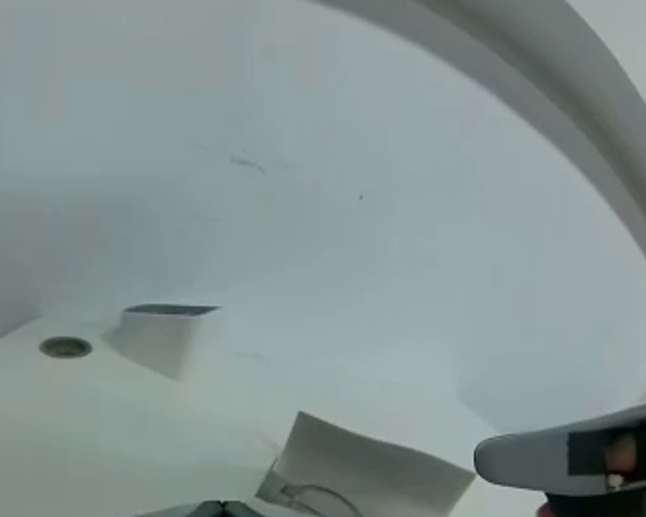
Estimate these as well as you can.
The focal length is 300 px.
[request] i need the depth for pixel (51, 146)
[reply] Its depth is about 316 mm.
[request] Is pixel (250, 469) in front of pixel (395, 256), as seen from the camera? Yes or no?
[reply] yes
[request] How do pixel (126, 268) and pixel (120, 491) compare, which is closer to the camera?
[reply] Pretty sure it's pixel (120, 491).
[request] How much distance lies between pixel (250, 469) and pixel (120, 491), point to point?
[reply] roughly 106 mm
